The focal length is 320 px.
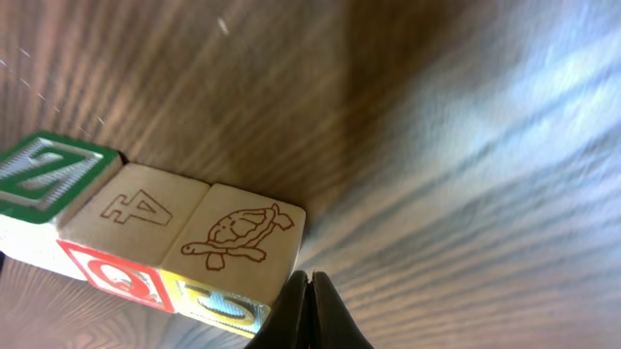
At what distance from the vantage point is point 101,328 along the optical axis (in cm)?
27.8

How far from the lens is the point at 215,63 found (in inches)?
2.74

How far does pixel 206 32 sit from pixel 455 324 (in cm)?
12.9

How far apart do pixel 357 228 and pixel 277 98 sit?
47 mm

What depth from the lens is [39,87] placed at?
0.291 ft

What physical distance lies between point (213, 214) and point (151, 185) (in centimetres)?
2.3

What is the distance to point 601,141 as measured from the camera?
0.060 m

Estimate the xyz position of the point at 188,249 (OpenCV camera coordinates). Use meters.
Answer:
(-0.031, 0.020, 0.083)

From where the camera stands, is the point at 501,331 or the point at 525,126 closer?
the point at 525,126

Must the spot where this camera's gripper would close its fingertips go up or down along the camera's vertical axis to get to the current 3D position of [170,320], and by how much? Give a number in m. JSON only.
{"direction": "down", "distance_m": 0.063}

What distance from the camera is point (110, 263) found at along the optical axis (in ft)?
0.274

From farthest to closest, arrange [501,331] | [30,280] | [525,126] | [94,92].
1. [30,280]
2. [501,331]
3. [94,92]
4. [525,126]

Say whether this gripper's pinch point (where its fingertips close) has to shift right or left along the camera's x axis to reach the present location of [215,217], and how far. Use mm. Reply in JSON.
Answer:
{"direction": "left", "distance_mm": 26}

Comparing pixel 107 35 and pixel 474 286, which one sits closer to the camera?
pixel 107 35

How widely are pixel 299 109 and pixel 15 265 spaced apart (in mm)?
253

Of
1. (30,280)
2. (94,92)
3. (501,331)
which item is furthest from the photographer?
(30,280)

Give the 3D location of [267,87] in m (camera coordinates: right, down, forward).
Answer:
(-0.009, -0.019, 0.071)

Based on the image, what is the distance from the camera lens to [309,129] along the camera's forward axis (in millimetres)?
76

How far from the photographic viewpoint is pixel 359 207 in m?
0.090

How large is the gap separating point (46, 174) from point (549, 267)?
145 millimetres

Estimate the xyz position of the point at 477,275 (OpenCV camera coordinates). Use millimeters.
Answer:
(53, 32, 97)

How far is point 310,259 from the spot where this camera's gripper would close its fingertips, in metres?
0.020

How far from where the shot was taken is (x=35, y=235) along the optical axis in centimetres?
8.3

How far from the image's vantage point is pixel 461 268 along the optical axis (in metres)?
0.096

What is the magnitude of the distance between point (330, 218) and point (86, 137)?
81mm

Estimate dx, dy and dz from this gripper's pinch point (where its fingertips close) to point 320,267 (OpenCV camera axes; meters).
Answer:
(0.005, 0.000, 0.021)

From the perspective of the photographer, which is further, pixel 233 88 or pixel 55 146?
pixel 55 146
